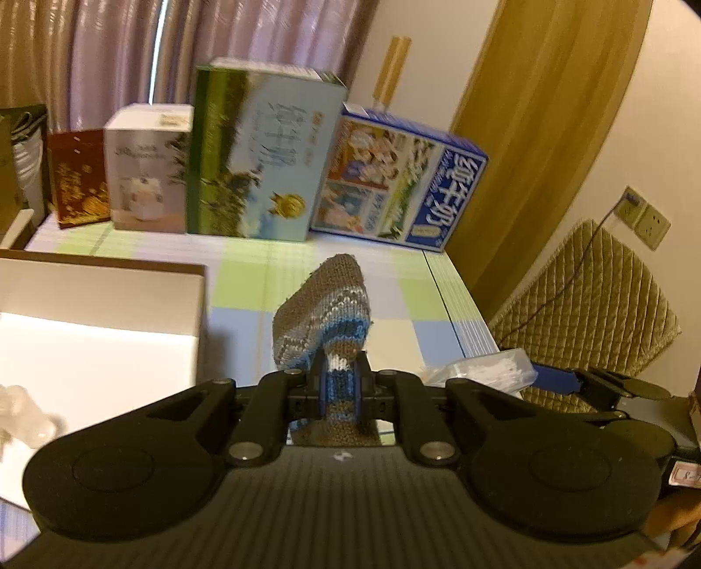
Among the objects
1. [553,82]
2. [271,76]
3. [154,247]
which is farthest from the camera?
[553,82]

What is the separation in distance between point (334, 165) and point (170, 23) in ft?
3.427

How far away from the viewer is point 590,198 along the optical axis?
2.357 feet

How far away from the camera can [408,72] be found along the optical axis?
0.752 metres

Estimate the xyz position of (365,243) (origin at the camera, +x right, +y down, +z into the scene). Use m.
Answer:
(0.041, -0.063, 0.609)

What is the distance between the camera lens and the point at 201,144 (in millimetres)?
392

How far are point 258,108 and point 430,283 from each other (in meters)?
0.407

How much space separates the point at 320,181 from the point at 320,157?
4.1 centimetres

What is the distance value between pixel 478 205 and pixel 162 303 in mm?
693

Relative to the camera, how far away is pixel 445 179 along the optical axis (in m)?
0.541

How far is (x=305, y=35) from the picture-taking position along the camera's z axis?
1.040 m

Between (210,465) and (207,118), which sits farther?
(207,118)

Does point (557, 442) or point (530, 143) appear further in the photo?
point (530, 143)

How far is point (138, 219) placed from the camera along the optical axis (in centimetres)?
44.4

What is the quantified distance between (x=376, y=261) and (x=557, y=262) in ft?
1.894

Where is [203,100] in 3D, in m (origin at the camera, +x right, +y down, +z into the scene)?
(-0.179, -0.227, 0.348)

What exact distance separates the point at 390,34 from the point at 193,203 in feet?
2.866

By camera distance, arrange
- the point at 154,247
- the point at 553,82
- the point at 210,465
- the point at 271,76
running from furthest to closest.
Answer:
the point at 553,82 → the point at 154,247 → the point at 271,76 → the point at 210,465

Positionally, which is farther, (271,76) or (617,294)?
(617,294)

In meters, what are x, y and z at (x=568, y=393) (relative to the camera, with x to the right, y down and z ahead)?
(0.168, 0.087, 0.188)

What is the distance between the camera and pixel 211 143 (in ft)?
1.296

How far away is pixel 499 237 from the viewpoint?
819 mm

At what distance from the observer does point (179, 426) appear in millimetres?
63
